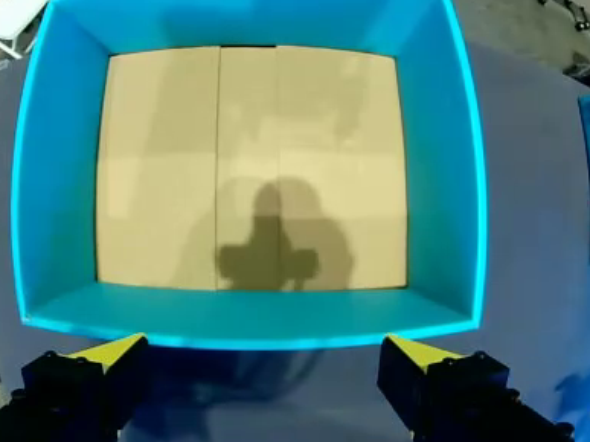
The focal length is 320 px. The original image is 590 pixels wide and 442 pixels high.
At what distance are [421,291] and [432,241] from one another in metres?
0.06

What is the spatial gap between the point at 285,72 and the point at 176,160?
158mm

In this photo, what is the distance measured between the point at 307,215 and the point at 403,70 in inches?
8.09

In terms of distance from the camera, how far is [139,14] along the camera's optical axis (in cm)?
24.7

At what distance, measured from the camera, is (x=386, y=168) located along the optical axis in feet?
1.15

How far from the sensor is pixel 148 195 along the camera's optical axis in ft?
1.07

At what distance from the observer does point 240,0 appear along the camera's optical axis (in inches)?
9.82

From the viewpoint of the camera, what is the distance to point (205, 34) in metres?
0.30

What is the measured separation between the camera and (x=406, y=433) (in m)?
0.36

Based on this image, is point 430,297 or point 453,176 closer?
point 453,176

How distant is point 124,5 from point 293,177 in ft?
0.83

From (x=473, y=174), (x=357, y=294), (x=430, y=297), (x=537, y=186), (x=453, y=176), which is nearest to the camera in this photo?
(x=473, y=174)

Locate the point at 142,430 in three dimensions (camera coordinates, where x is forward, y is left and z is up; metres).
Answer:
(0.328, 0.196, -0.283)

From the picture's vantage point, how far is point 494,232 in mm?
370

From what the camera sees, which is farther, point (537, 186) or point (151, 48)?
point (537, 186)

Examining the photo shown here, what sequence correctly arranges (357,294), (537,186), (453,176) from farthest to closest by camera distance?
(537,186), (357,294), (453,176)

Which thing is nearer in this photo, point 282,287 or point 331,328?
point 331,328

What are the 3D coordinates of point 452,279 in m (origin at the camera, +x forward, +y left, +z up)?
(0.257, -0.139, -0.051)

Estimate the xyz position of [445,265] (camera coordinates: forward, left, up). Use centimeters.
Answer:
(26.8, -13.7, -4.0)

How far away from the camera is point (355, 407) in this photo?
35.4cm

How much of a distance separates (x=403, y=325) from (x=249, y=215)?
192mm

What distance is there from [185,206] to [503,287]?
424mm

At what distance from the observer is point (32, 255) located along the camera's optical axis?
0.666 ft
